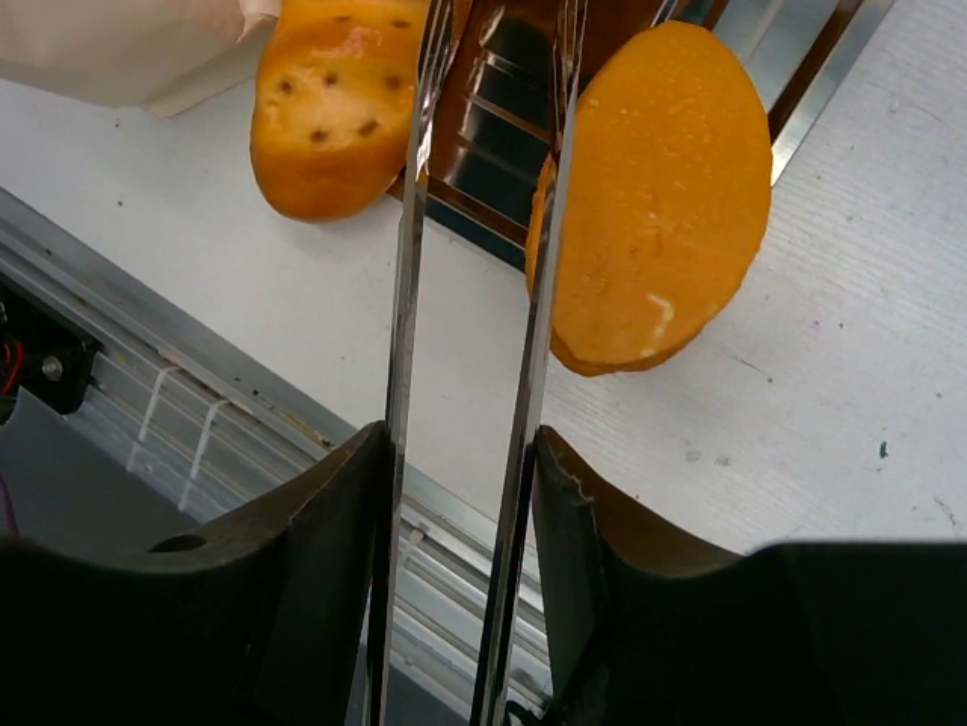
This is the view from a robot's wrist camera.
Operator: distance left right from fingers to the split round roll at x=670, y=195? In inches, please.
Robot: 3 inches to the right.
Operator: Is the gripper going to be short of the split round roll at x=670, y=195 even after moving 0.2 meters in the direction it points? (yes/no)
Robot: No.
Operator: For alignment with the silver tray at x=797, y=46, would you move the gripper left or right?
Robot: Right.
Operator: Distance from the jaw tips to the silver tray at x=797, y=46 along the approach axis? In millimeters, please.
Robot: 204 millimeters.
